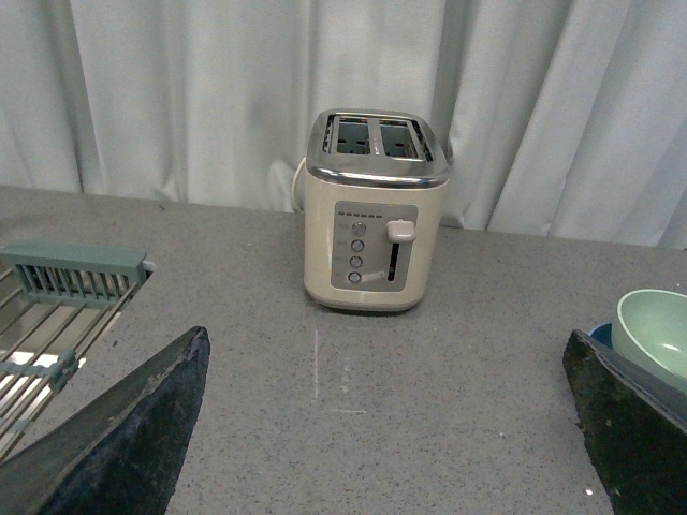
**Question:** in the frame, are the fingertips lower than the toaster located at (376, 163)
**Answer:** Yes.

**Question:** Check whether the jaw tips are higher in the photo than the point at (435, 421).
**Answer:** Yes.

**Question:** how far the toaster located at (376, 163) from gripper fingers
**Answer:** The toaster located at (376, 163) is located 13.7 in from the end effector's fingertips.

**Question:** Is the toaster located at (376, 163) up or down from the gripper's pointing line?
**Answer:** In the end effector's frame, pointing straight at the toaster located at (376, 163) requires the gripper to move down.

